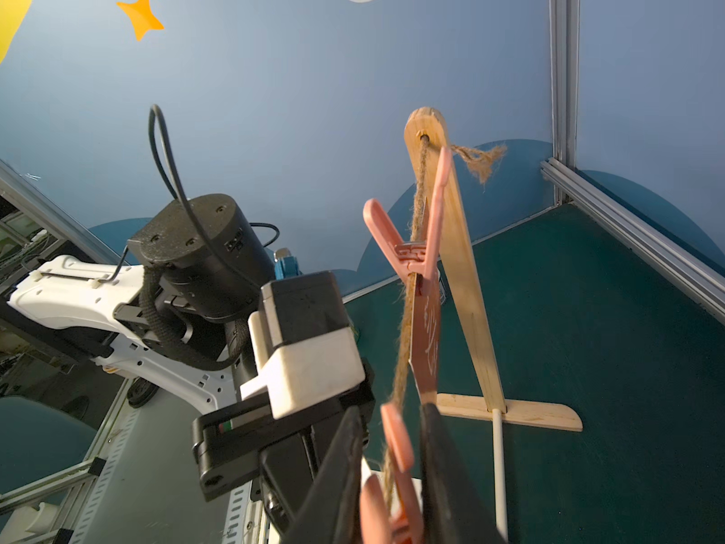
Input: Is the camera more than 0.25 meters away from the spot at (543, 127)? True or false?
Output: true
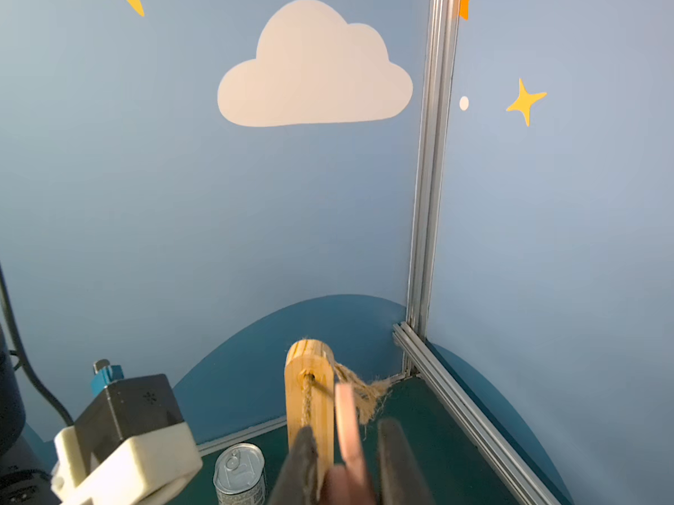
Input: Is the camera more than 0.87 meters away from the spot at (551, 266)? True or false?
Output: false
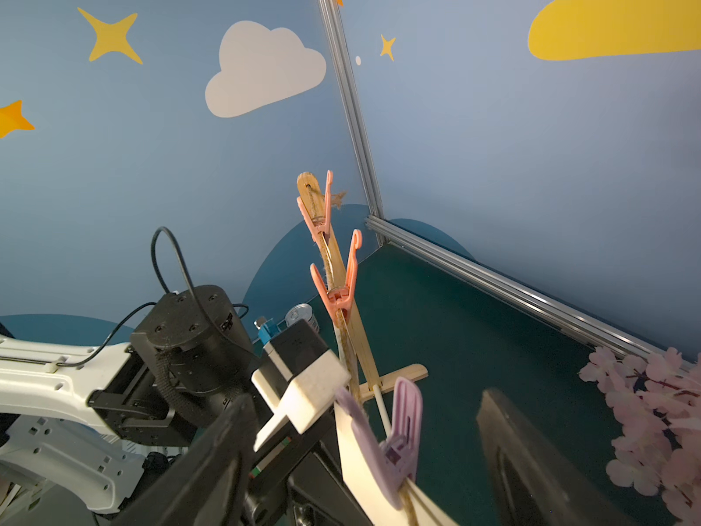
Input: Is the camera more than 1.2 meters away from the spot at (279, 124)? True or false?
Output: false
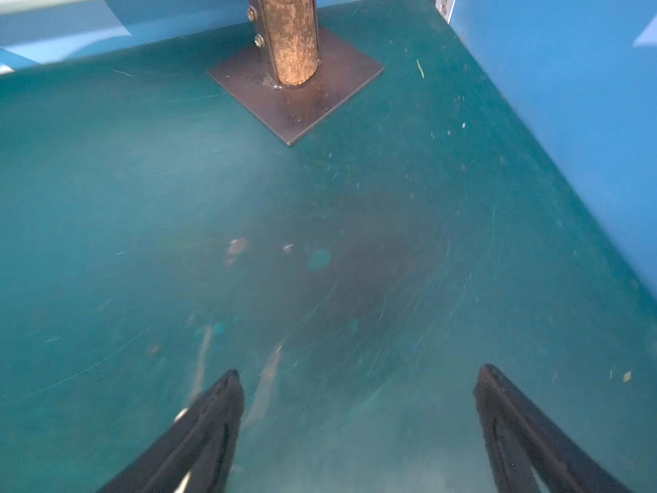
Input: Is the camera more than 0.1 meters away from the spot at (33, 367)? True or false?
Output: true
